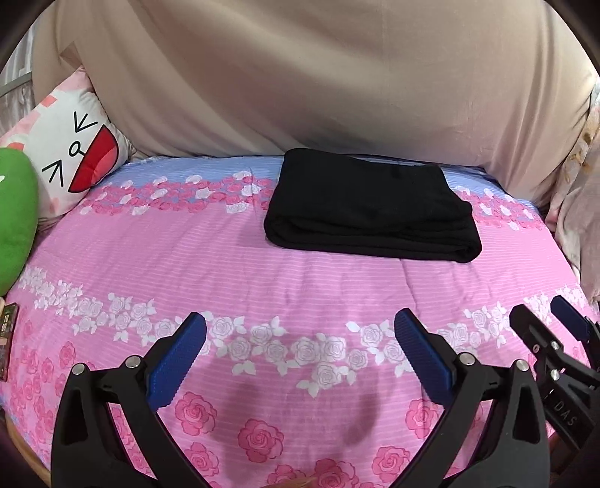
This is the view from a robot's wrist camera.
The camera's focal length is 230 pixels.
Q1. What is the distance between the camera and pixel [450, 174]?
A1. 450 mm

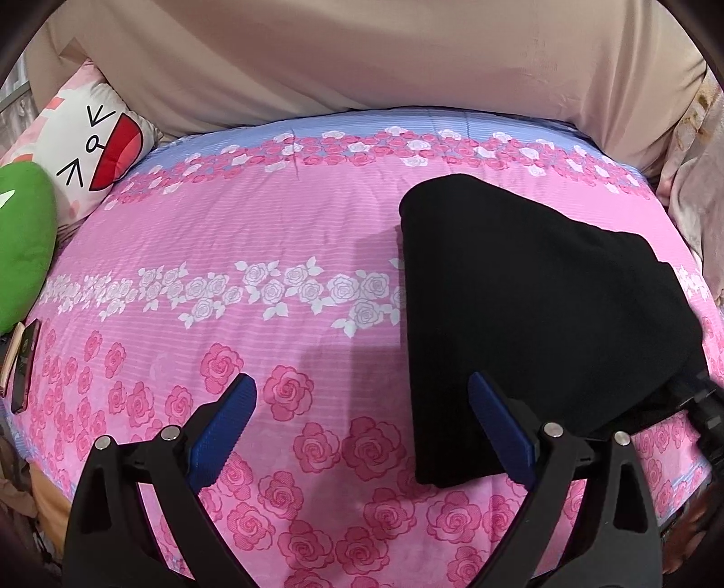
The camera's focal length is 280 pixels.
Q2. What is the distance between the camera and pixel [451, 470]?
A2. 104 mm

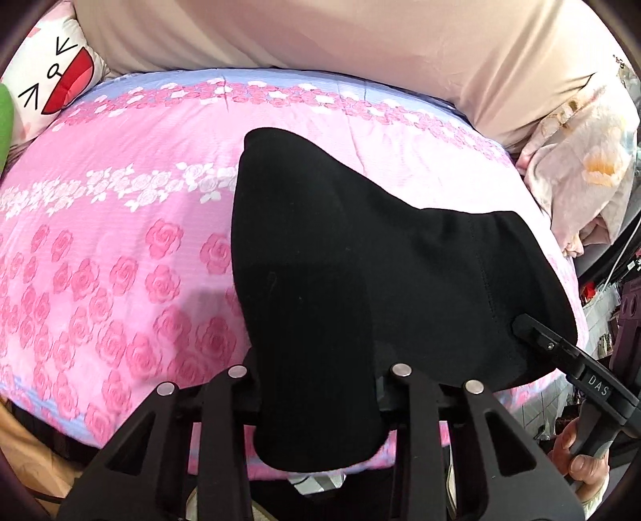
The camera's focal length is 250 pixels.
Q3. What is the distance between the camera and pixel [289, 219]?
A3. 109 mm

